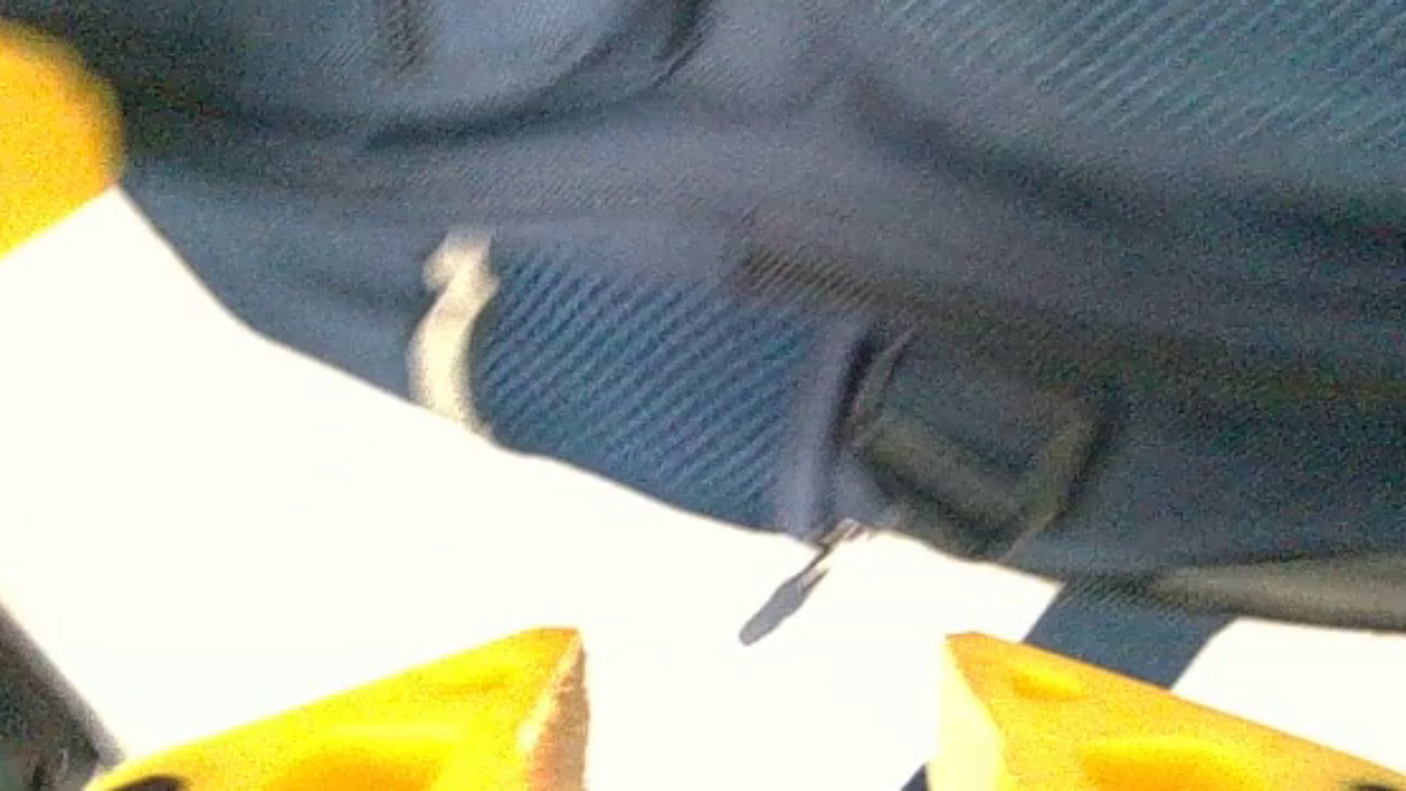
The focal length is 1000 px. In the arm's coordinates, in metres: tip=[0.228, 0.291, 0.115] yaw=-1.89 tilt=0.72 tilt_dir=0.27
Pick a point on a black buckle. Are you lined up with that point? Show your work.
Black buckle: at (969, 447)
Spot straight below the gripper: (1000, 556)
Offset right in the image: about 0.006 m (measured parallel to the ground, though from here the point appears left of the landing spot)
Offset up in the image: about 0.021 m
Image right, in the arm's axes = (cos(yaw), sin(yaw)) = (cos(-1.89), sin(-1.89)) = (-0.314, -0.949)
Image up, in the arm's axes = (-sin(yaw), cos(yaw)) = (0.949, -0.314)
Move = offset right * image right + offset up * image up = 0.006 * (-0.314, -0.949) + 0.021 * (0.949, -0.314) = (0.018, -0.012) m
New position = tip + move = (0.228, 0.291) + (0.018, -0.012) = (0.246, 0.279) m
Distance to move = sqrt(0.018^2 + (-0.012)^2) = 0.022 m
Lined up (within 0.02 m)? 0.022 >= 0.02, so no
